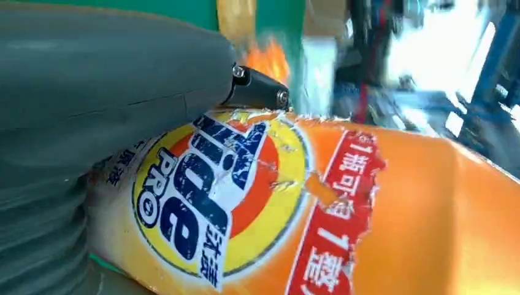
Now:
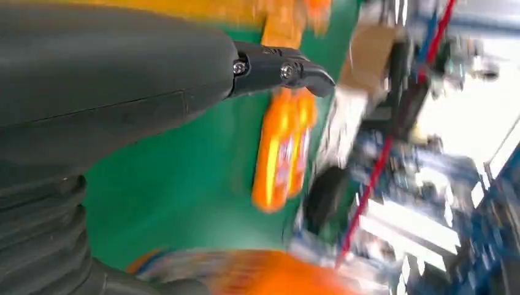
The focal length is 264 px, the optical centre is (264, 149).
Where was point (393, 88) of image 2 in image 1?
[358, 29]
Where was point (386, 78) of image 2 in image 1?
[349, 19]
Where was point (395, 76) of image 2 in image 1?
[357, 15]
